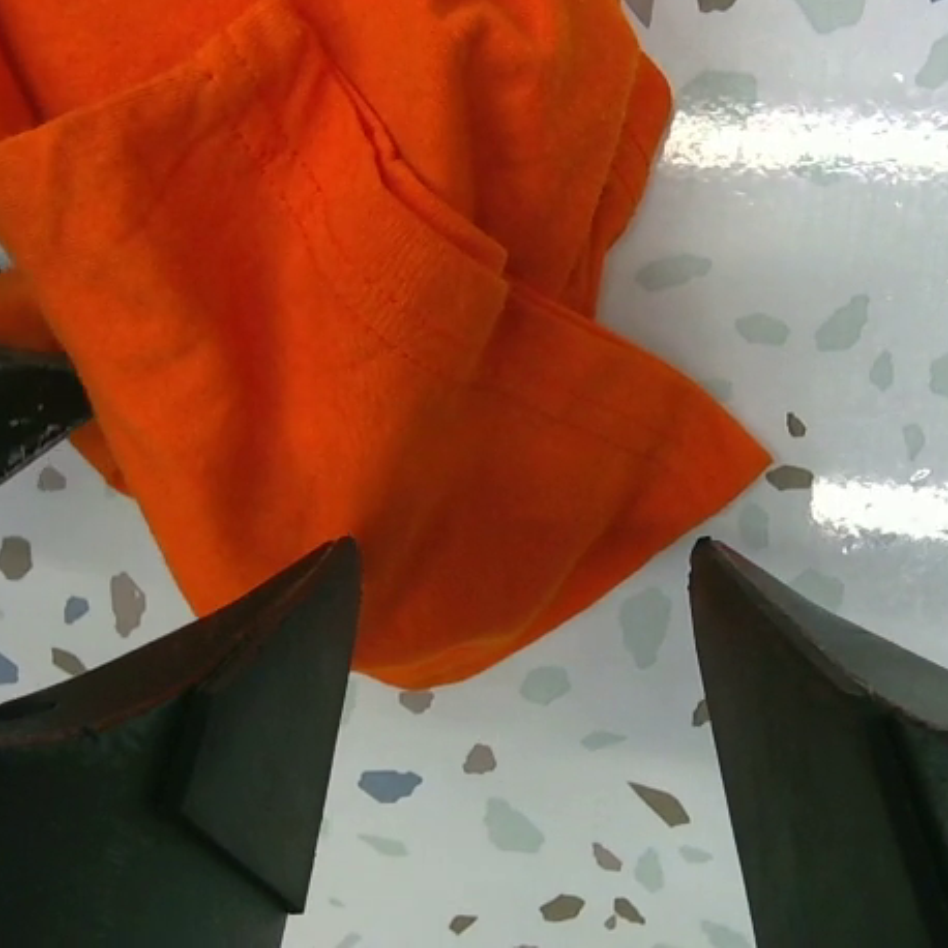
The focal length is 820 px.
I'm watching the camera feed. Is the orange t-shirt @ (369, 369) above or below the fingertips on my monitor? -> above
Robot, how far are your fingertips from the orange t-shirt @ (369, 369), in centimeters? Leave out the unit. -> 4.4
